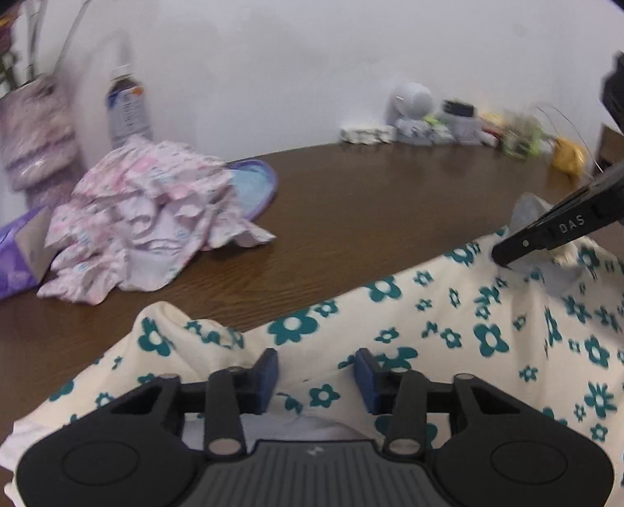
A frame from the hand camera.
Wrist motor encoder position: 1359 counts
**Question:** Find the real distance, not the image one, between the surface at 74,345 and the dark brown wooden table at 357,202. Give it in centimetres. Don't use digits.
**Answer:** Thirty-two centimetres

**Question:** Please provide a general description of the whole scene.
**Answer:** A brown table stands against a pale wall, with a patterned cloth spread across its near side and a crumpled cloth lying on the left. Black gripper fingers are visible in the foreground, and another black tool reaches in from the right to the patterned cloth. Various small items are gathered towards the back of the table.

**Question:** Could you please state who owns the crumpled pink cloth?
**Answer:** The photo cannot show its owner.

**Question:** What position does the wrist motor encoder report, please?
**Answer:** 1359 counts.

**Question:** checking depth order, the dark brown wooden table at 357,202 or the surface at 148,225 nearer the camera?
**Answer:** The surface at 148,225

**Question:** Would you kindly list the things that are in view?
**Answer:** In view are a floral-print cloth, a crumpled pink cloth, a bottle, a vase, a purple packet, a round blue item, assorted small items, black grippers and a brown table.

